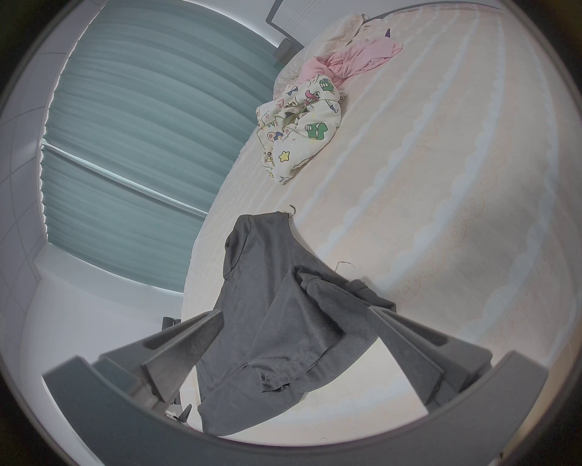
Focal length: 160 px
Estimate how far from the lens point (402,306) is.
Roughly 10.2 cm.
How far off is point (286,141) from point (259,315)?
Roughly 31.4 cm.
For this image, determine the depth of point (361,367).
Roughly 10.2 cm.
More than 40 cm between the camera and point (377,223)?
No.
